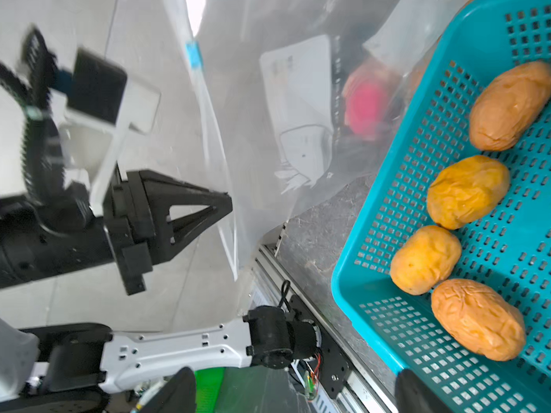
Prompt: After a pan to centre the potato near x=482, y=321 that goes twice as far as needed, on which side of centre does the potato end up, right or left?
Response: left

Prompt: From the middle of the image, which direction, left or right, should a sideways sweep go so that it reaches the border having never met the potato?
Response: left

